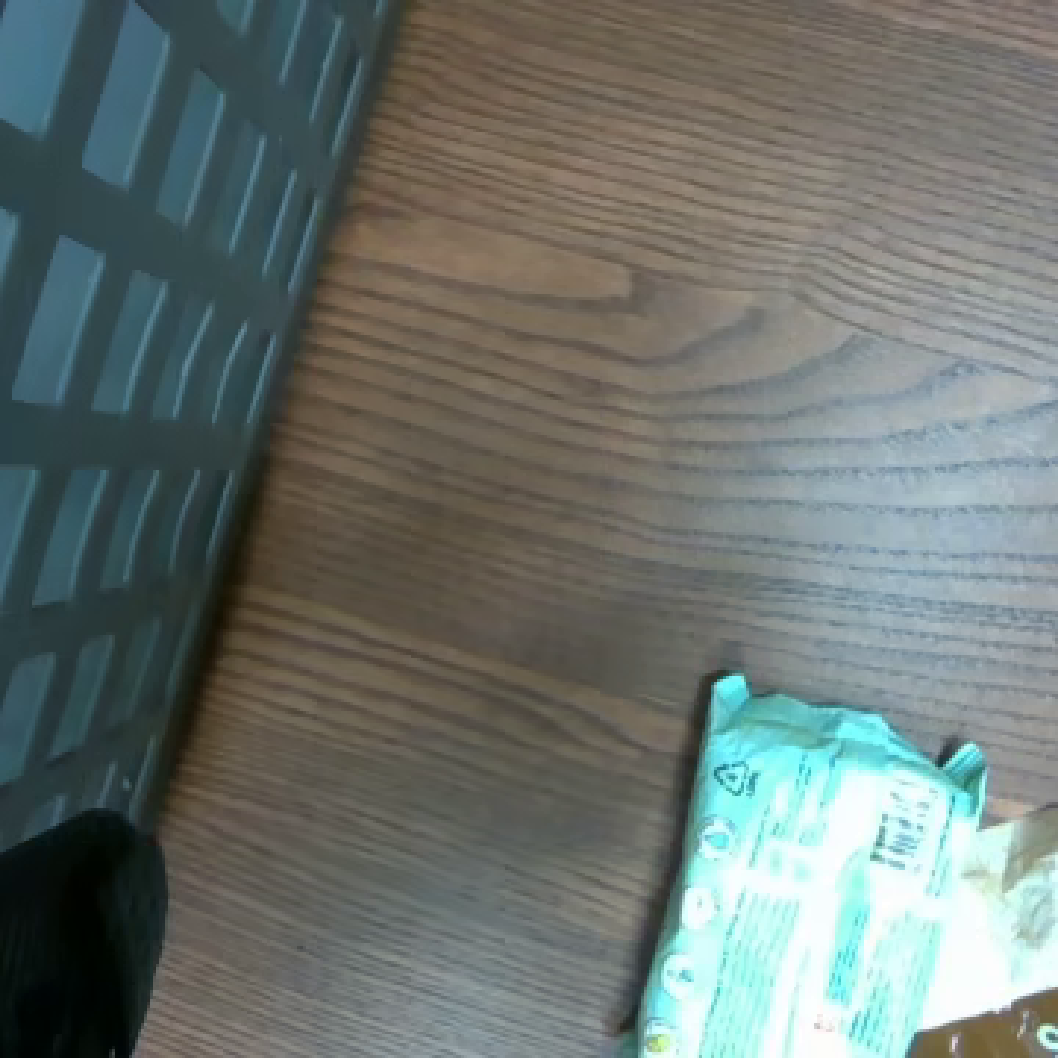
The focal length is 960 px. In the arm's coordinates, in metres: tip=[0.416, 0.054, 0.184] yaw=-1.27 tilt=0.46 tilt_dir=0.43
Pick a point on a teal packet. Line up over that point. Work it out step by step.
Teal packet: pixel (830, 824)
Going straight down, the gripper lands at: (640, 646)
Gap right in the image ≈ 0.052 m
Gap up in the image ≈ -0.045 m
Image right, in the arm's axes = (cos(yaw), sin(yaw)) = (cos(-1.27), sin(-1.27)) = (0.296, -0.955)
Image up, in the arm's axes = (-sin(yaw), cos(yaw)) = (0.955, 0.296)
Move = gap right × image right + gap up × image up = 0.052 × (0.296, -0.955) + (-0.045) × (0.955, 0.296) = (-0.028, -0.063) m
Target = tip + move = (0.416, 0.054) + (-0.028, -0.063) = (0.388, -0.009) m
Distance to move = √((-0.028)² + (-0.063)²) = 0.069 m
Lined up before the move (within 0.02 m)? 0.069 ≥ 0.02, so no
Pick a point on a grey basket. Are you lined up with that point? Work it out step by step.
Grey basket: pixel (1, 195)
Going straight down, the gripper lands at: (640, 646)
Gap right in the image ≈ -0.084 m
Gap up in the image ≈ 0.080 m
Image right, in the arm's axes = (cos(yaw), sin(yaw)) = (cos(-1.27), sin(-1.27)) = (0.296, -0.955)
Image up, in the arm's axes = (-sin(yaw), cos(yaw)) = (0.955, 0.296)
Move = gap right × image right + gap up × image up = -0.084 × (0.296, -0.955) + 0.080 × (0.955, 0.296) = (0.052, 0.104) m
Target = tip + move = (0.416, 0.054) + (0.052, 0.104) = (0.468, 0.158) m
Distance to move = √(0.052² + 0.104²) = 0.116 m
Lined up (within 0.02 m)? 0.116 ≥ 0.02, so no
